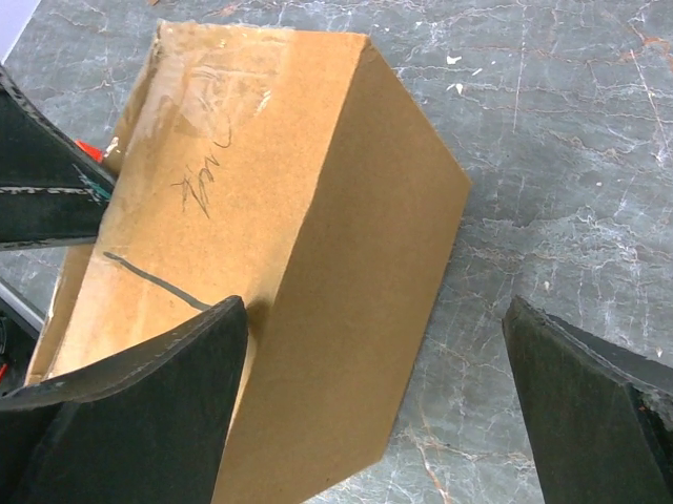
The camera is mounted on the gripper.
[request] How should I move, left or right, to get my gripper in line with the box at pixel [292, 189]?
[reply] From what I can see, left.
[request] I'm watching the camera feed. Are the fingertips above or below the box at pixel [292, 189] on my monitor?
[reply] In the photo, the fingertips are below the box at pixel [292, 189].
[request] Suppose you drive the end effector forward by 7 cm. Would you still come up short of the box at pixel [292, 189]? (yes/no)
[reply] no
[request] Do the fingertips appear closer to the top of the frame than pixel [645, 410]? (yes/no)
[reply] Yes.
